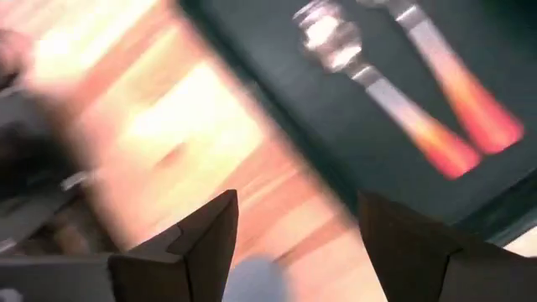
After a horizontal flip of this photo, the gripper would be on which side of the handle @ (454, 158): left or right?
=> right
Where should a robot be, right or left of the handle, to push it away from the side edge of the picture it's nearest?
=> right
